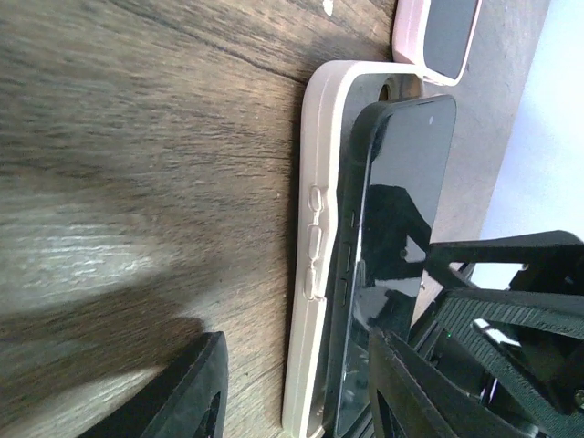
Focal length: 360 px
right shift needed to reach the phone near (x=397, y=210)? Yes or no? yes
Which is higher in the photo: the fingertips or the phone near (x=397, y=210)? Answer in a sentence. In the photo, the phone near (x=397, y=210) appears higher than the fingertips.
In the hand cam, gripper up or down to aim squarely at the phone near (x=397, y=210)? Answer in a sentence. Nudge it up.
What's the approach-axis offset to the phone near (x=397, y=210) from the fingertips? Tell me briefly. The phone near (x=397, y=210): 5.1 cm.
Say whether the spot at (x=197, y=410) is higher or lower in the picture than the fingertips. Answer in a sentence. In the picture, the spot at (x=197, y=410) appears lower than the fingertips.
